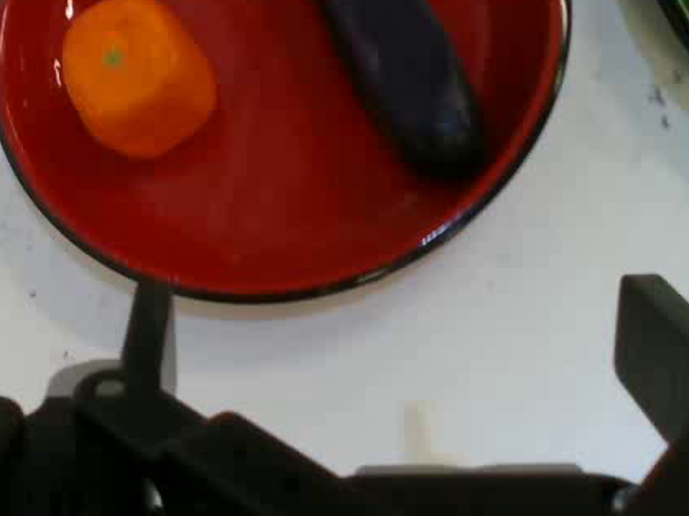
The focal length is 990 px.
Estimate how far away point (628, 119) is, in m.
0.402
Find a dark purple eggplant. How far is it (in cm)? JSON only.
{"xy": [369, 13], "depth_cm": 40.1}
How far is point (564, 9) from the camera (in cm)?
39.1
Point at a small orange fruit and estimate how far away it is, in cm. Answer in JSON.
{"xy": [137, 73], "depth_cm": 40.2}
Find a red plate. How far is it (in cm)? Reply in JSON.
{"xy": [258, 219], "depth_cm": 42.0}
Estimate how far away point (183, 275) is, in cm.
39.4
